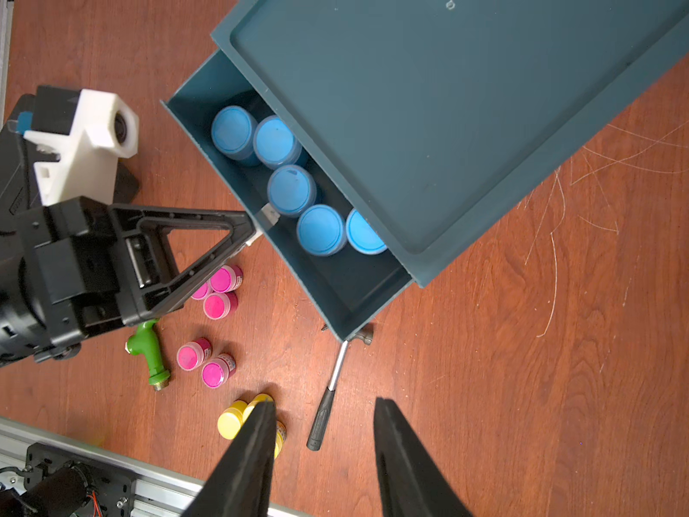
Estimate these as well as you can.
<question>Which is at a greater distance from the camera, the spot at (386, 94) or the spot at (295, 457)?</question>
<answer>the spot at (295, 457)</answer>
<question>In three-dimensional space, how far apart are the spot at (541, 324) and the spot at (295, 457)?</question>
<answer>0.349 m</answer>
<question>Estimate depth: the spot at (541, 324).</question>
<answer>0.352 m</answer>
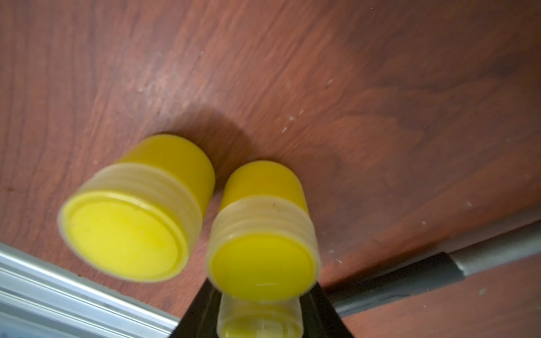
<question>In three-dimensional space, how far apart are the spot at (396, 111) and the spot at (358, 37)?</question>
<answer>0.027 m</answer>
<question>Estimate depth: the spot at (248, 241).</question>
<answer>0.052 m</answer>
